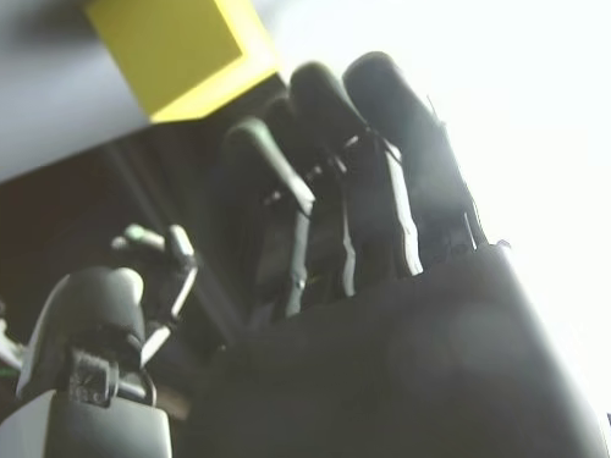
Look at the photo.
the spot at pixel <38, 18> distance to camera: 31.8cm
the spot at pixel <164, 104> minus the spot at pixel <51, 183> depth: -40.8cm
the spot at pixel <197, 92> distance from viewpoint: 35.9cm
